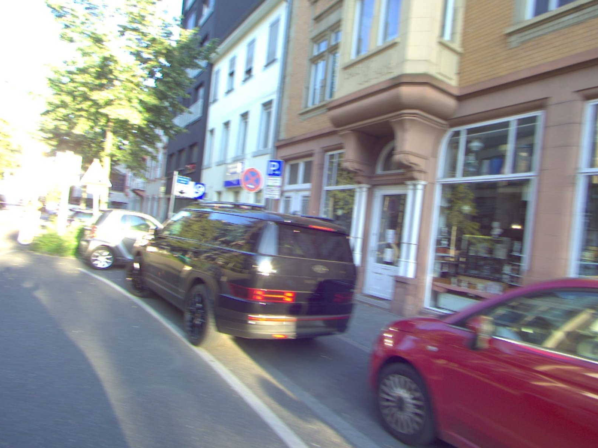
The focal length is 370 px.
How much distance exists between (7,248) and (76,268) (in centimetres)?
489

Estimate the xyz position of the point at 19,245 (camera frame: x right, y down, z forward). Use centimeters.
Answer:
(-1015, 74, 1320)

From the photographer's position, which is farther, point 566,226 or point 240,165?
point 240,165

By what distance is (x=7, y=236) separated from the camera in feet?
51.7

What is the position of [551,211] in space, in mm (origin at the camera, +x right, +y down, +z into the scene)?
(3997, -184, 5929)

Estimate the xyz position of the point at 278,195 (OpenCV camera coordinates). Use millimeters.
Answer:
(-539, -700, 9570)

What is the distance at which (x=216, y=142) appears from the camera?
63.3ft

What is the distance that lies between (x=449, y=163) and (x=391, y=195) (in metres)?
1.49

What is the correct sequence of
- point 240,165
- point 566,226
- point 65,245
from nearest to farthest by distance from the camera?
point 566,226 < point 65,245 < point 240,165

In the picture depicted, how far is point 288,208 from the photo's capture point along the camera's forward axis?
13165 mm

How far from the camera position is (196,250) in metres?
4.72

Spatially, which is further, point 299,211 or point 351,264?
point 299,211

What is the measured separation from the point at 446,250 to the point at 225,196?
38.7 feet

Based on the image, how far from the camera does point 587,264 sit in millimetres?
5700

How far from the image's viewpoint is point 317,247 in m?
5.33

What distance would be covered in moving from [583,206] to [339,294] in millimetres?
4241

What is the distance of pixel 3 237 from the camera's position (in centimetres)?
1516

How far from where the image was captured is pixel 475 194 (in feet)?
42.6

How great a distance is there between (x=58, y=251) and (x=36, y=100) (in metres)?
5.68

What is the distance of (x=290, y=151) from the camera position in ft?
41.9

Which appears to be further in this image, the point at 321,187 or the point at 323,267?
the point at 321,187

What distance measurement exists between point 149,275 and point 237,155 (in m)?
11.8

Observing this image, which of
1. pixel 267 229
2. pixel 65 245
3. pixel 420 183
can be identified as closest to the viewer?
pixel 267 229
